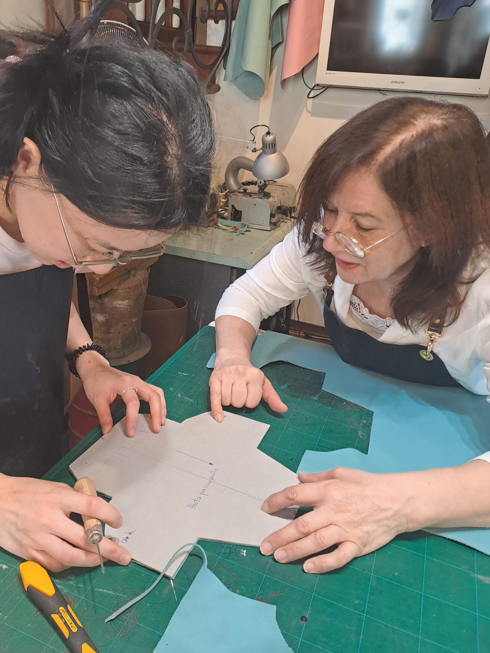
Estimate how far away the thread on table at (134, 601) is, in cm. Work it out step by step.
Edges: (105, 619), (207, 561)
Real size ≈ 16.4 cm
Size in the image = √((207 − 105)² + (619 − 561)²) = 117 px
Focal length ≈ 500 px
Distance = focal length × real size ÷ size in the image = 500 × 16.4 ÷ 117 = 70.1 cm
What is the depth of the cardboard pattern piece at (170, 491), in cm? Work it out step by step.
Edges: (75, 477), (297, 477)
Real size ≈ 38.3 cm
Size in the image = 297 − 75 = 222 px
Distance = focal length × real size ÷ size in the image = 500 × 38.3 ÷ 222 = 86.3 cm
